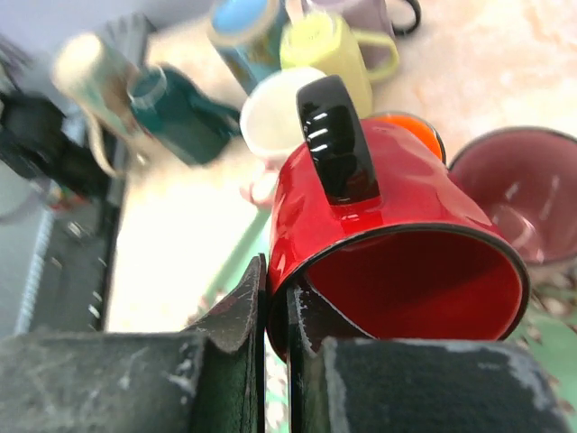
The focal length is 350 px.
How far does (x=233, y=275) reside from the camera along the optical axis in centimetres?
38.6

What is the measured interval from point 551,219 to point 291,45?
245 millimetres

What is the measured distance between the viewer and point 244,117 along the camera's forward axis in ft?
0.986

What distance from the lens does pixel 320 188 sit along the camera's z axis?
0.123m

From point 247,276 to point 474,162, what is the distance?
0.567 feet

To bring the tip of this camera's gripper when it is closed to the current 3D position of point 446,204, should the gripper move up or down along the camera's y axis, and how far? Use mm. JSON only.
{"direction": "up", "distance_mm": 25}

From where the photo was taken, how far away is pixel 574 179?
199 millimetres

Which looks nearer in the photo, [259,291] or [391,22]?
[259,291]

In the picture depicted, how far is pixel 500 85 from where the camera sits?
1.148ft

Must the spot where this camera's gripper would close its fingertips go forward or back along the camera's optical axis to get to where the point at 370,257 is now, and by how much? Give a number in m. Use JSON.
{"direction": "forward", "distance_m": 0.020}

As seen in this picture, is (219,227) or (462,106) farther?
(219,227)

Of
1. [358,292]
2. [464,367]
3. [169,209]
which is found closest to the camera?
[464,367]

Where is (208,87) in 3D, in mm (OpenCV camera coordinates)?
(-113, -186, 498)

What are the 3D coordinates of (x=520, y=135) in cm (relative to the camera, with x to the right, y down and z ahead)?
(14.1, -5.1, 21.2)

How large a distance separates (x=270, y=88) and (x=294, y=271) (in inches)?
9.41

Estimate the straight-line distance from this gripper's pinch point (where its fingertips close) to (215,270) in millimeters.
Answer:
263

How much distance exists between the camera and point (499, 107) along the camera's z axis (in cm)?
34.3

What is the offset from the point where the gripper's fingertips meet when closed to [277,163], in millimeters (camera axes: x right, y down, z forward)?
(-5, -65, 137)

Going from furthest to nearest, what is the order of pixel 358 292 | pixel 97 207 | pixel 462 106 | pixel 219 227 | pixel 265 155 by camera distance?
pixel 97 207 → pixel 219 227 → pixel 462 106 → pixel 265 155 → pixel 358 292

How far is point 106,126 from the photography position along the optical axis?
0.444 meters

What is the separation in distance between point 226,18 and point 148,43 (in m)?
0.307

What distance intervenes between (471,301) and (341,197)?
75 mm

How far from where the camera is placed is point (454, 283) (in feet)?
0.476

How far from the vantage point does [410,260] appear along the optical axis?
0.161 metres

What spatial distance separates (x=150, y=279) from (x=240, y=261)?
0.124 metres

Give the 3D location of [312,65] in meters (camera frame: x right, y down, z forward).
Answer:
(0.021, -0.135, 0.308)

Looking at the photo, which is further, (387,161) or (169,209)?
(169,209)
